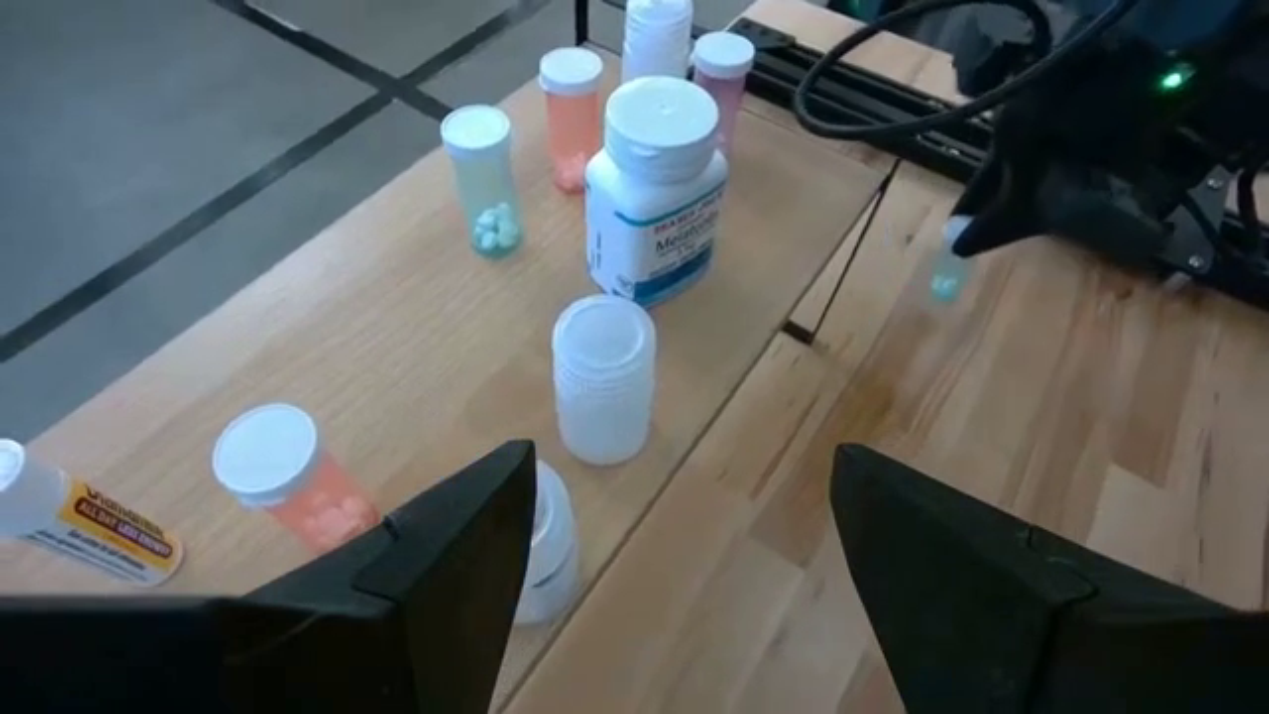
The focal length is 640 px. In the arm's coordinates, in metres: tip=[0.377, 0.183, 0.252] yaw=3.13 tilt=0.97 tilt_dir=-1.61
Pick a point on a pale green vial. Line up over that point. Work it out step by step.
Pale green vial: pixel (480, 175)
Spot straight below the gripper: (645, 704)
Error right in the image ~ -0.072 m
Error up in the image ~ 0.163 m
Image right, in the arm's axes = (cos(yaw), sin(yaw)) = (cos(3.13), sin(3.13)) = (-1.000, 0.012)
Image up, in the arm's axes = (-sin(yaw), cos(yaw)) = (-0.012, -1.000)
Move = error right * image right + error up * image up = -0.072 * (-1.000, 0.012) + 0.163 * (-0.012, -1.000) = (0.070, -0.164) m
Target = tip + move = (0.377, 0.183) + (0.070, -0.164) = (0.447, 0.019) m
Length of the move = sqrt(0.070**2 + (-0.164)**2) = 0.178 m
Already lined up (within 0.02 m)? 0.178 >= 0.02, so no
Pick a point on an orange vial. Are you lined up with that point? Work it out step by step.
Orange vial: pixel (570, 116)
Spot straight below the gripper: (645, 704)
Error right in the image ~ -0.038 m
Error up in the image ~ 0.204 m
Image right, in the arm's axes = (cos(yaw), sin(yaw)) = (cos(3.13), sin(3.13)) = (-1.000, 0.012)
Image up, in the arm's axes = (-sin(yaw), cos(yaw)) = (-0.012, -1.000)
Move = error right * image right + error up * image up = -0.038 * (-1.000, 0.012) + 0.204 * (-0.012, -1.000) = (0.036, -0.204) m
Target = tip + move = (0.377, 0.183) + (0.036, -0.204) = (0.413, -0.021) m
Length of the move = sqrt(0.036**2 + (-0.204)**2) = 0.207 m
Lined up (within 0.02 m)? 0.207 >= 0.02, so no
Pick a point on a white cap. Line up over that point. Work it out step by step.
White cap: pixel (603, 332)
Spot straight below the gripper: (645, 704)
Error right in the image ~ -0.019 m
Error up in the image ~ 0.074 m
Image right, in the arm's axes = (cos(yaw), sin(yaw)) = (cos(3.13), sin(3.13)) = (-1.000, 0.012)
Image up, in the arm's axes = (-sin(yaw), cos(yaw)) = (-0.012, -1.000)
Move = error right * image right + error up * image up = -0.019 * (-1.000, 0.012) + 0.074 * (-0.012, -1.000) = (0.018, -0.074) m
Target = tip + move = (0.377, 0.183) + (0.018, -0.074) = (0.395, 0.109) m
Length of the move = sqrt(0.018**2 + (-0.074)**2) = 0.076 m
Already lined up (within 0.02 m)? 0.076 >= 0.02, so no
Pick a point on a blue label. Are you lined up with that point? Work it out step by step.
Blue label: pixel (679, 246)
Spot straight below the gripper: (645, 704)
Error right in the image ~ 0.008 m
Error up in the image ~ 0.137 m
Image right, in the arm's axes = (cos(yaw), sin(yaw)) = (cos(3.13), sin(3.13)) = (-1.000, 0.012)
Image up, in the arm's axes = (-sin(yaw), cos(yaw)) = (-0.012, -1.000)
Move = error right * image right + error up * image up = 0.008 * (-1.000, 0.012) + 0.137 * (-0.012, -1.000) = (-0.010, -0.137) m
Target = tip + move = (0.377, 0.183) + (-0.010, -0.137) = (0.367, 0.046) m
Length of the move = sqrt((-0.010)**2 + (-0.137)**2) = 0.137 m
Lined up (within 0.02 m)? 0.137 >= 0.02, so no
